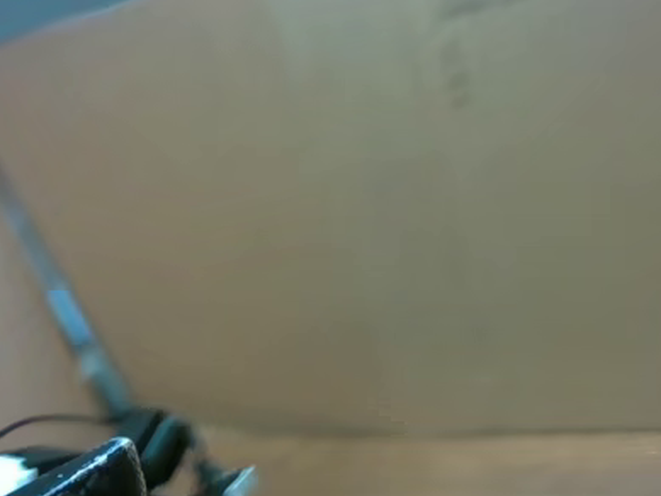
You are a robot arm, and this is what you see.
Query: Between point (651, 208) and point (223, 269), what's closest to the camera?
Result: point (651, 208)
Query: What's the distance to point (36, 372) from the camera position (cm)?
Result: approximately 116.5cm
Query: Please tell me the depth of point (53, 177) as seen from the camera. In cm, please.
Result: approximately 100.4cm
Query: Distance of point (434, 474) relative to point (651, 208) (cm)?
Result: approximately 49.7cm
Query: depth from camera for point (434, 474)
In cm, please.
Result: approximately 81.7cm
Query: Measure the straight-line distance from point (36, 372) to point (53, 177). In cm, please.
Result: approximately 41.8cm
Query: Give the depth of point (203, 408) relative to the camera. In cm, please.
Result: approximately 111.2cm
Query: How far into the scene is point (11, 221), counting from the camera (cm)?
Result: approximately 115.8cm
